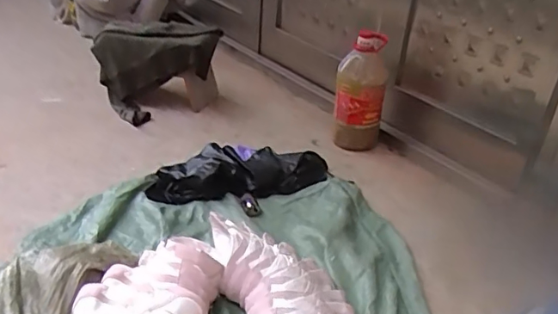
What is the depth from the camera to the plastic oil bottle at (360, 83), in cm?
150.7
